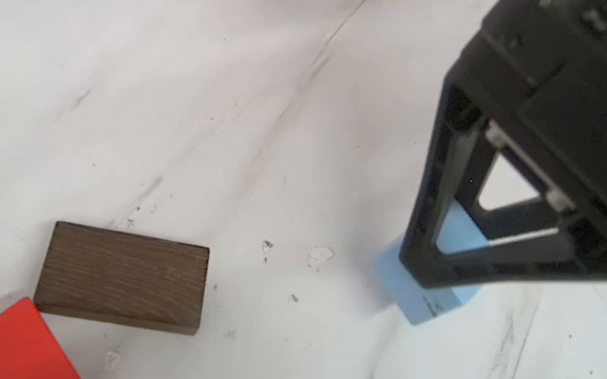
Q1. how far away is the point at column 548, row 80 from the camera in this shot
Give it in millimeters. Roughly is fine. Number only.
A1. 113

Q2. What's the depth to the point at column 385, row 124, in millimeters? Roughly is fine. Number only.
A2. 275

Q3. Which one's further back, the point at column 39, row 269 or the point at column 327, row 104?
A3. point at column 327, row 104

